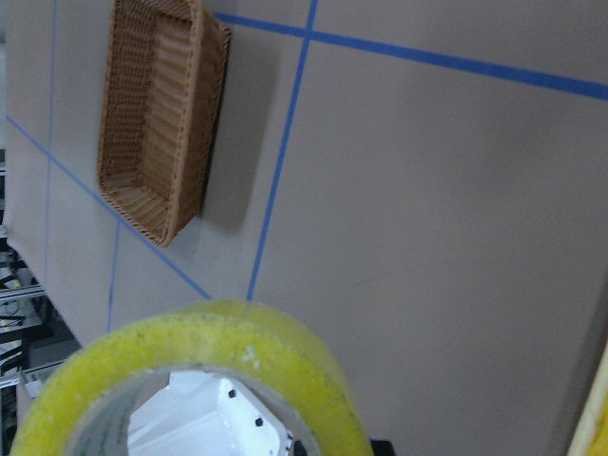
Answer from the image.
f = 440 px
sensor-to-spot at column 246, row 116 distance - 57.0 centimetres
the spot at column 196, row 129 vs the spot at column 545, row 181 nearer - the spot at column 545, row 181
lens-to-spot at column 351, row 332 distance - 48.2 centimetres
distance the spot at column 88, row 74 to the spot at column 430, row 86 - 77.5 centimetres
